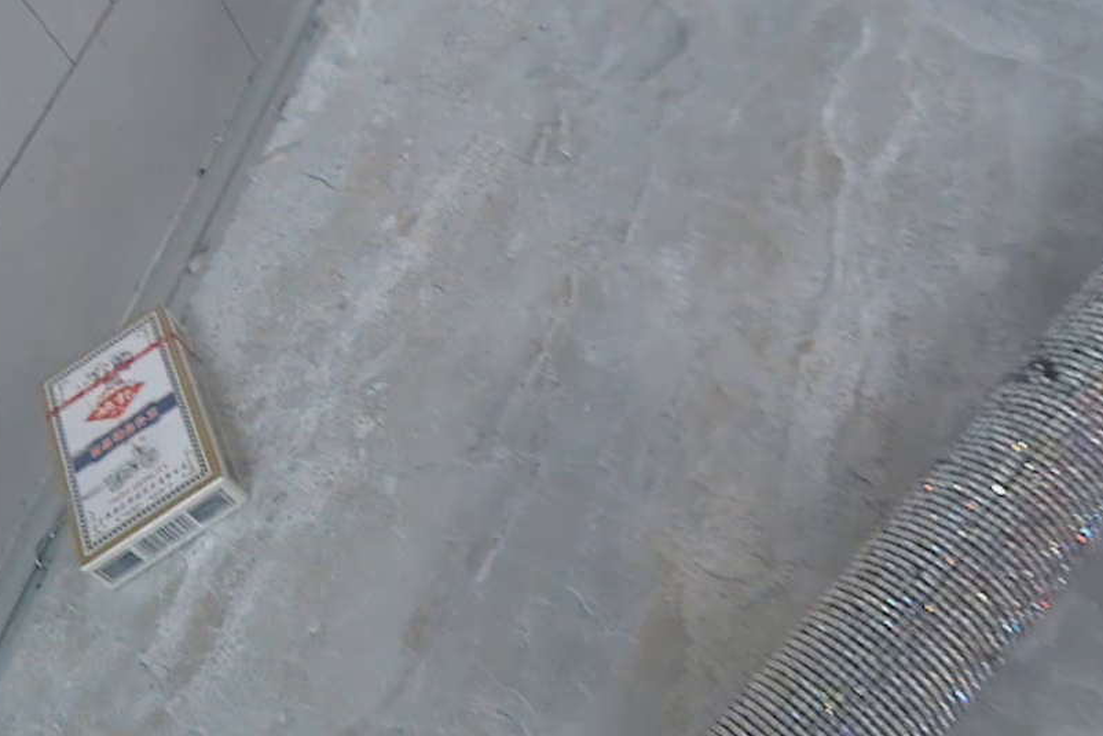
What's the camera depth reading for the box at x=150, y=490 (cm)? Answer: approx. 31.6 cm
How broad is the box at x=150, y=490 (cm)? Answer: approx. 5.8 cm
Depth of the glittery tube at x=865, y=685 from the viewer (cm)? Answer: approx. 20.4 cm
